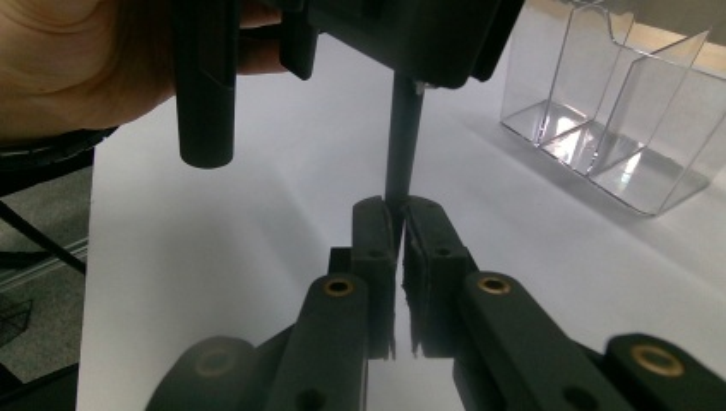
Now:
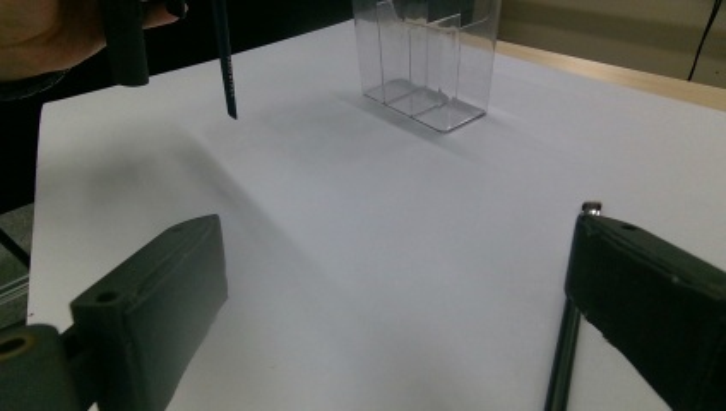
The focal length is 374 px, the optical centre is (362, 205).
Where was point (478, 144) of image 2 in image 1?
[713, 247]
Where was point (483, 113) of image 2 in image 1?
[707, 183]
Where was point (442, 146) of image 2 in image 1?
[649, 242]
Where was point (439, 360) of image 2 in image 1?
out of view
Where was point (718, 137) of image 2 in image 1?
out of view
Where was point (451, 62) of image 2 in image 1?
[704, 124]
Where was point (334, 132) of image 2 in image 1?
[471, 192]
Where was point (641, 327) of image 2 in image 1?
on the gripper
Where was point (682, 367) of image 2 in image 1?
on the gripper
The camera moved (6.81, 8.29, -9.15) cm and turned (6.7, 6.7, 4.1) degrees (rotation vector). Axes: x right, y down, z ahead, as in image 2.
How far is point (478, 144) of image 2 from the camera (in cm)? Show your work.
Same point in image 1: (713, 247)
Lens distortion: small
With the camera's turn undone = (713, 247) rotated by (-6.7, -6.7, -4.1) degrees = (646, 264)
Parallax in x = 646 - 478 = 168 px
Pixels from centre = 646 - 362 = 284 px
Depth = (focal length × move right - pixels from centre × move ahead) / parallax = (374 × 6.81 - 284 × (-9.15)) / 168 = (2546.94 - (-2598.6)) / 168 = 5145.54 / 168 = 30.6 cm
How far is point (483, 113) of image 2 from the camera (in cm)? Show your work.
Same point in image 1: (707, 183)
Lens distortion: small
With the camera's turn undone = (707, 183) rotated by (-6.7, -6.7, -4.1) degrees = (632, 206)
Parallax in x = 632 - 483 = 149 px
Pixels from centre = 632 - 362 = 270 px
Depth = (focal length × move right - pixels from centre × move ahead) / parallax = (374 × 6.81 - 270 × (-9.15)) / 149 = (2546.94 - (-2470.5)) / 149 = 5017.44 / 149 = 33.7 cm
